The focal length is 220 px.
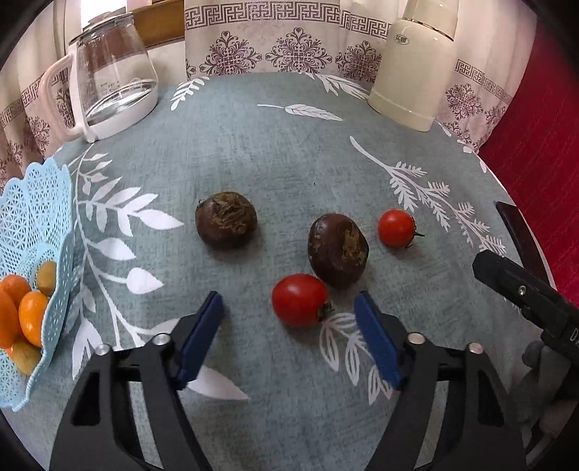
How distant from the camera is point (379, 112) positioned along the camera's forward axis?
1.013 ft

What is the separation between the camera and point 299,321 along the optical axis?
10.5 centimetres

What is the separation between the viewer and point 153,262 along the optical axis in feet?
0.428

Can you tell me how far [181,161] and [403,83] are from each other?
1.078 feet

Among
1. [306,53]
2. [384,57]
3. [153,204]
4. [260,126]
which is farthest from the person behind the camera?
[306,53]

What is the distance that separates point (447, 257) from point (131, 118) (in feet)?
1.387

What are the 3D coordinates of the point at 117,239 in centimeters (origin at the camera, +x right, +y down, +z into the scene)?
(-13.1, 0.2, 13.6)

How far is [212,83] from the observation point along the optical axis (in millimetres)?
314

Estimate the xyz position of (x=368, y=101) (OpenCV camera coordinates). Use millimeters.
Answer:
(145, -242, 325)

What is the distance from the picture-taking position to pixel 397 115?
28.6 cm

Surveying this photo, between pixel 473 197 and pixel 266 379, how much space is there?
29.7cm

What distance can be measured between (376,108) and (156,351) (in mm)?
408

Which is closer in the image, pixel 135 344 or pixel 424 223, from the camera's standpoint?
pixel 135 344

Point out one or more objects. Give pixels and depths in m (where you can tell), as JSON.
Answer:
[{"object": "smaller red tomato", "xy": [396, 228], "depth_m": 0.140}, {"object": "light blue lattice basket", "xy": [40, 225]}, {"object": "cream thermos", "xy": [416, 65]}, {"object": "glass kettle", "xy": [109, 80]}, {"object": "dark brown fruit", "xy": [338, 250], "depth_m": 0.118}]

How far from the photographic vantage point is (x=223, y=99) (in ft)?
0.888

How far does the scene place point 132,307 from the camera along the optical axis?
11.1cm

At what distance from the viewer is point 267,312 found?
0.400 feet

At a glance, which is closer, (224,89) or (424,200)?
(424,200)
